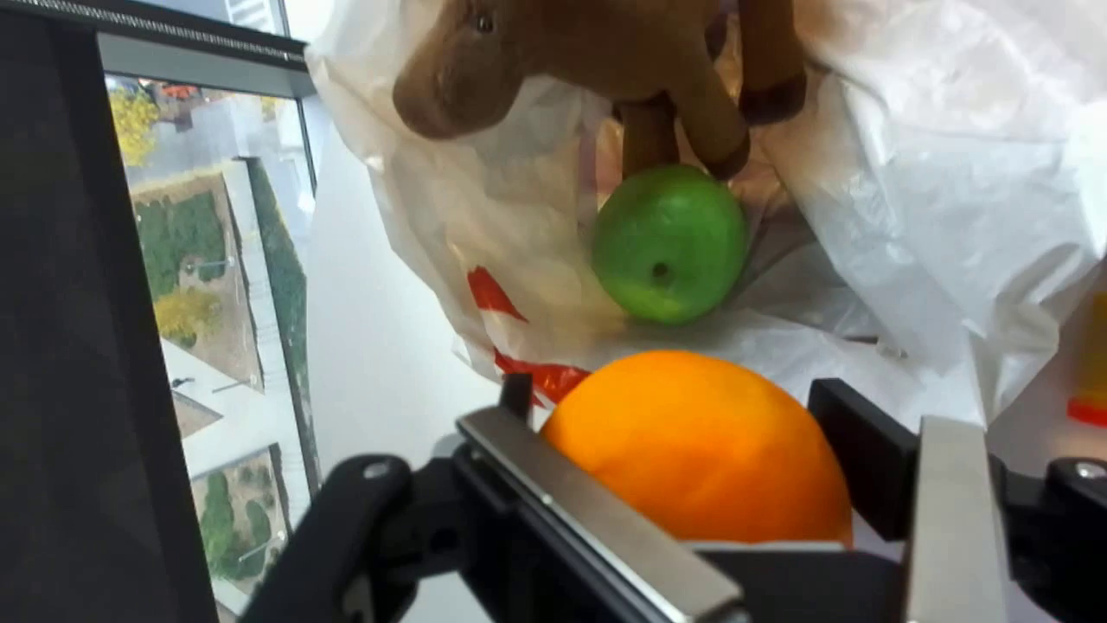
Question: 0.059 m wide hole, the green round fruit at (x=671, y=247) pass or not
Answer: no

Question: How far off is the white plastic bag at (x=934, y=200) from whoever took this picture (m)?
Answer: That's 0.249 m.

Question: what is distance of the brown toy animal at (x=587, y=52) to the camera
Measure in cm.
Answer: It's 24.8 cm away.

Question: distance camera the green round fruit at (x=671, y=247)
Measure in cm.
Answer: Close to 29.6 cm.

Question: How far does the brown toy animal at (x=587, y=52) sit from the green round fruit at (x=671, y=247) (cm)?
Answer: They're about 9.5 cm apart.

